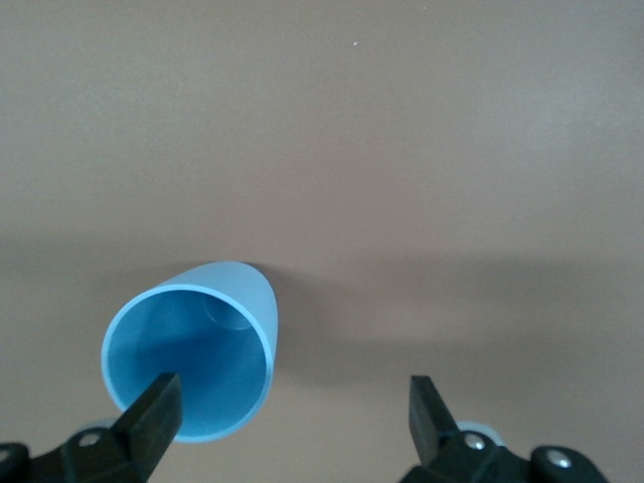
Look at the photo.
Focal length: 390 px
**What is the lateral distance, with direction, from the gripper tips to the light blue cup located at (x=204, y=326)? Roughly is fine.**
Probably 7 cm left.

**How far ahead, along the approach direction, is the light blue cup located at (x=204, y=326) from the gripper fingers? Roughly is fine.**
That'd be 11 cm.

